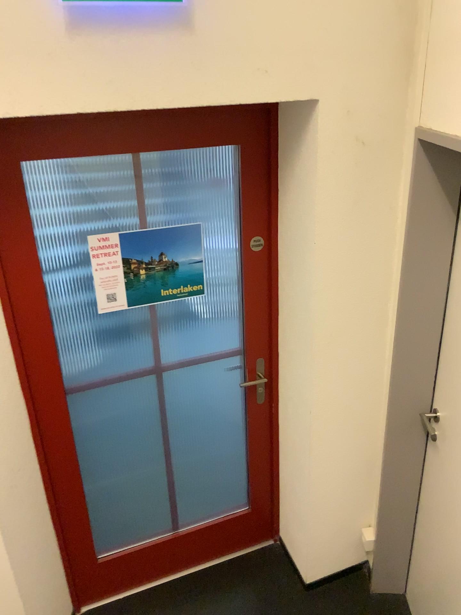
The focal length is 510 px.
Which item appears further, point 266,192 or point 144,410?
point 144,410

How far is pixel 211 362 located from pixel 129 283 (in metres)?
0.53

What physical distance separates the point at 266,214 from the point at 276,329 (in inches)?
19.2

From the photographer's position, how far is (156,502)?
2.39 meters

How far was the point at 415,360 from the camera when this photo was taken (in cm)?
187

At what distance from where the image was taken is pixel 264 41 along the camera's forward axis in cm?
143

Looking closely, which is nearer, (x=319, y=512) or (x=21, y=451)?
(x=21, y=451)

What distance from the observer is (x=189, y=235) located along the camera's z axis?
1915mm

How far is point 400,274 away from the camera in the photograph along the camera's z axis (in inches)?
70.3

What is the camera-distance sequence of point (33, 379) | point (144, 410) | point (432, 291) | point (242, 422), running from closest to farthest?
point (432, 291)
point (33, 379)
point (144, 410)
point (242, 422)

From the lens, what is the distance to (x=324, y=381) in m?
1.98

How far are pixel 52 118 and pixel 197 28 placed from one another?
1.75ft

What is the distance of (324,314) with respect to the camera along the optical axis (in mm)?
1866

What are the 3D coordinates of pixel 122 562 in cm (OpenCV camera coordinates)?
(-49, 120, 234)

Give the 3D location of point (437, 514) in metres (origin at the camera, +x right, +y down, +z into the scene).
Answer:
(0.77, 0.79, 1.89)

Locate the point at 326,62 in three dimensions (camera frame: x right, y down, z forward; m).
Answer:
(0.29, -0.71, 1.52)

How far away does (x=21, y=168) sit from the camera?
1604mm

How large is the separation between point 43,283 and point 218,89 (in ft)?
2.89

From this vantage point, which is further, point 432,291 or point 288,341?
point 288,341

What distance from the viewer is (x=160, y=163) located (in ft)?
5.81

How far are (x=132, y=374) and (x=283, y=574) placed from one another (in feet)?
4.16

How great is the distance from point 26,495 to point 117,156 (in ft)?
4.08

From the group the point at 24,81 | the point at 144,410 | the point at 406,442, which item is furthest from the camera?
the point at 144,410
